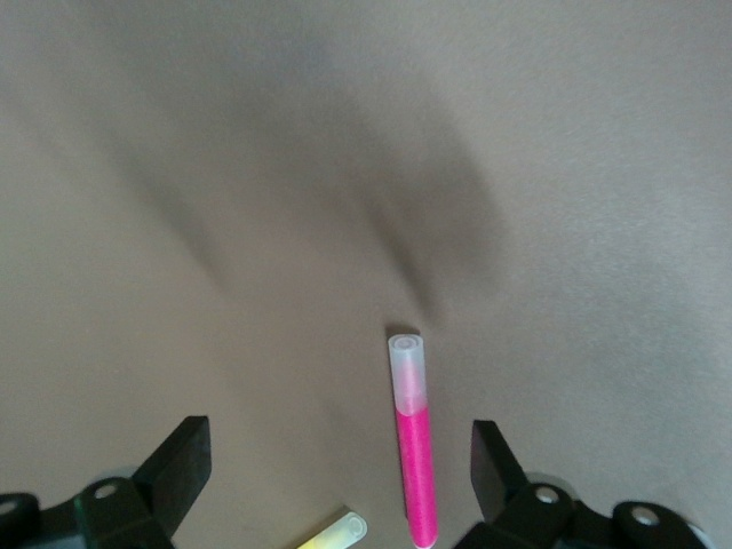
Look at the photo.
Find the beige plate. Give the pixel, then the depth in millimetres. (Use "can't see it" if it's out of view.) can't see it
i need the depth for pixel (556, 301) 181 mm
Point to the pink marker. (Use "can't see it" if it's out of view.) (413, 442)
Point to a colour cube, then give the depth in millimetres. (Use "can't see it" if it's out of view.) can't see it
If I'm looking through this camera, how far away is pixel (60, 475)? 318 mm
